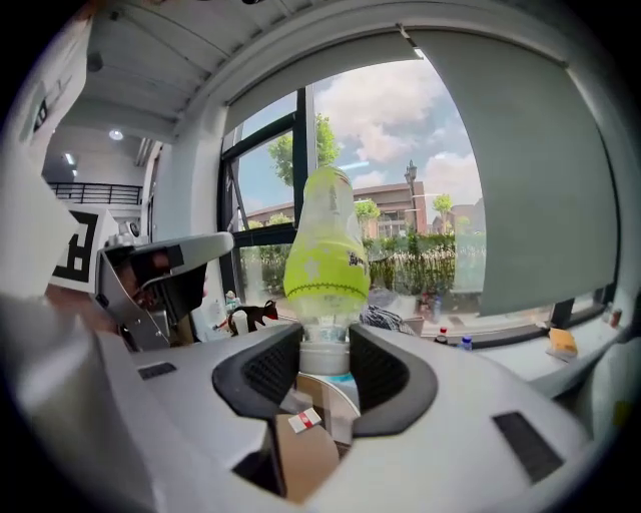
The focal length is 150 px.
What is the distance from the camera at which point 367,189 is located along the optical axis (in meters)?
0.724

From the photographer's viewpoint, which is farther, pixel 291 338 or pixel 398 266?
pixel 398 266

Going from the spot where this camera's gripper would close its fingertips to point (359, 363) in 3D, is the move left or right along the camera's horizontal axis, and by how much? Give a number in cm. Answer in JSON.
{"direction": "right", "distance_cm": 2.8}

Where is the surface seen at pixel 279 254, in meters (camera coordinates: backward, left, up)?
(-1.061, 0.329, -0.016)

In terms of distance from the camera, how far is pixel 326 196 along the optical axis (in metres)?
0.116

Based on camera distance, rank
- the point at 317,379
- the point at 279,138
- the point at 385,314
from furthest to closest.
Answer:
the point at 279,138, the point at 385,314, the point at 317,379

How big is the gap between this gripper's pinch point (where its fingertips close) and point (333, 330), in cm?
1.8

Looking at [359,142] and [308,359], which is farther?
[359,142]

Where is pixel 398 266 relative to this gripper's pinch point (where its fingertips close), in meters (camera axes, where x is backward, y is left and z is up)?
(-0.624, -0.378, -0.015)

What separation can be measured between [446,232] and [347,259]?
74.5 centimetres

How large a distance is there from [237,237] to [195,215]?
409mm

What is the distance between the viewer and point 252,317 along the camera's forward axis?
89.6cm

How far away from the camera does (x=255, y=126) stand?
3.313 feet

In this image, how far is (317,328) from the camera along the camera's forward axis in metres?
0.093

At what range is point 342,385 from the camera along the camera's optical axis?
0.533 metres

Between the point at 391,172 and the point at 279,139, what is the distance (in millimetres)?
835

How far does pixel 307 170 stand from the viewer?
778 mm

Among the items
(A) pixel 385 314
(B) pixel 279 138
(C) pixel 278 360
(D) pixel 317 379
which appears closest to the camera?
(C) pixel 278 360

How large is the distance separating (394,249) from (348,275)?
0.710 meters

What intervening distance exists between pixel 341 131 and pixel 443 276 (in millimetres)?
943

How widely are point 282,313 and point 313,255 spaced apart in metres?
1.177

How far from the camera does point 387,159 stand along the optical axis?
0.650 m

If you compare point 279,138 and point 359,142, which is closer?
point 359,142

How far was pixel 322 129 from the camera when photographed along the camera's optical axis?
76.2 cm

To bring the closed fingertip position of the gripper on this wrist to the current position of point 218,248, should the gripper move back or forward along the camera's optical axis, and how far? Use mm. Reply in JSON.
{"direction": "forward", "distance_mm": 33}

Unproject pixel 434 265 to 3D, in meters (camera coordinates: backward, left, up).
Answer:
(-0.650, -0.533, -0.060)

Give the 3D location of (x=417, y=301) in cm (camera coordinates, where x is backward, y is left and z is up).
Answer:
(-71.3, -48.6, -25.7)
